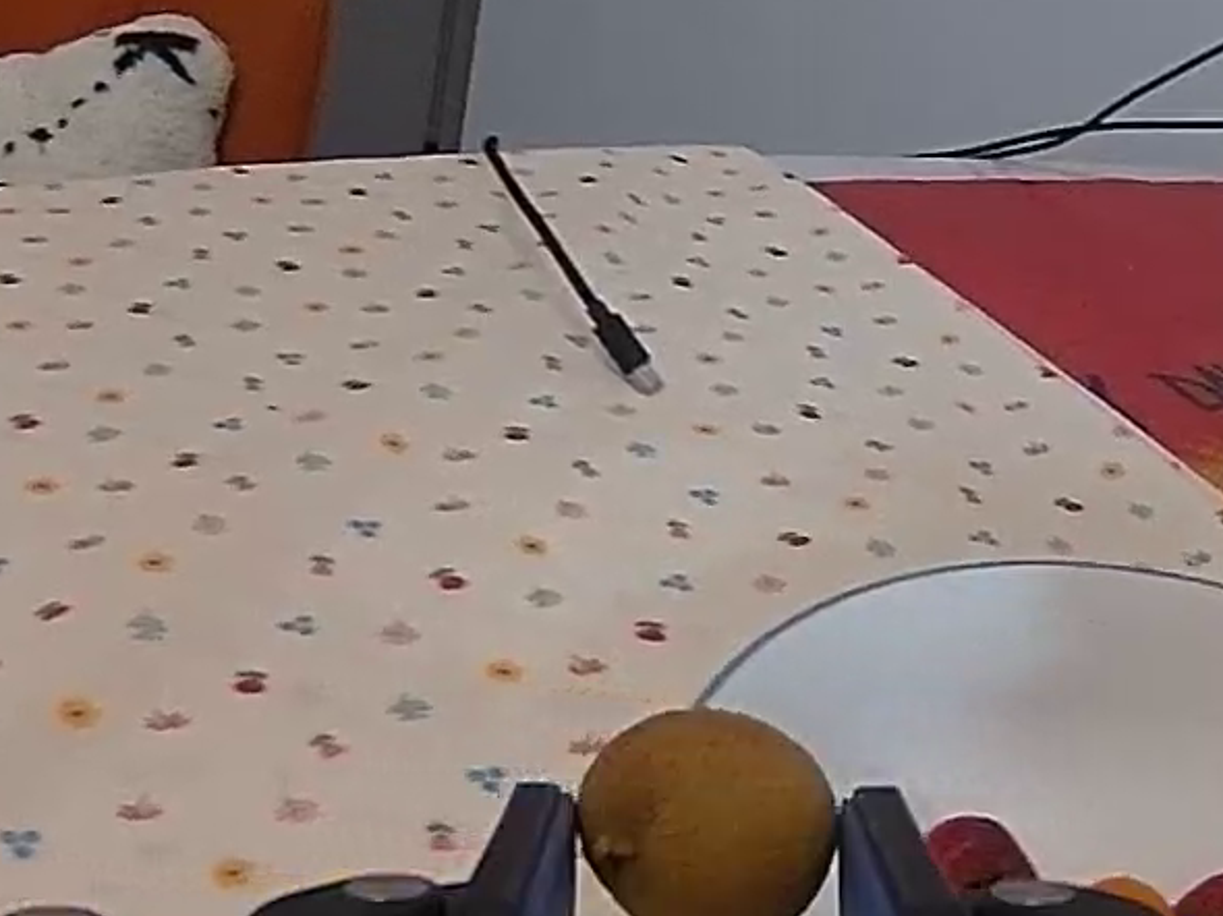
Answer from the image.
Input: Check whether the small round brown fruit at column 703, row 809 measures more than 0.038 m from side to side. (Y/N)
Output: N
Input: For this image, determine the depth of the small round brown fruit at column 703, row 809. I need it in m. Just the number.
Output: 0.152
